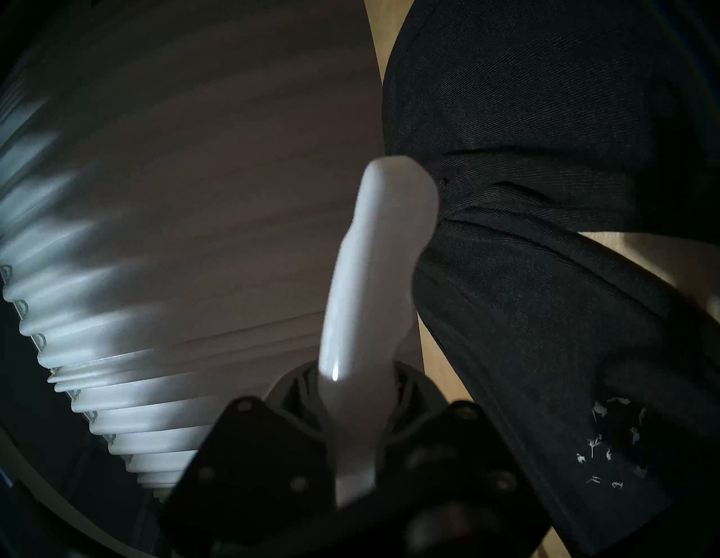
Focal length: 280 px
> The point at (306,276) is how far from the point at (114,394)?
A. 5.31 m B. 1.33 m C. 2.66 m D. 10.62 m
B.
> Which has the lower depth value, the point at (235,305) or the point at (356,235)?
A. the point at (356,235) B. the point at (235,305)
A.
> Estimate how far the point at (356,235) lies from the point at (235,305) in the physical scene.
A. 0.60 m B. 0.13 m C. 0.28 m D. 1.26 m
D.
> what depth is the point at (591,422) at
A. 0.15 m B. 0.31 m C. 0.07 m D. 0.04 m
A.
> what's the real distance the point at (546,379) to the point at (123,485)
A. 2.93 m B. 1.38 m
A.
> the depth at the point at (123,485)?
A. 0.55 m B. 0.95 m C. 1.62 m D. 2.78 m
C.
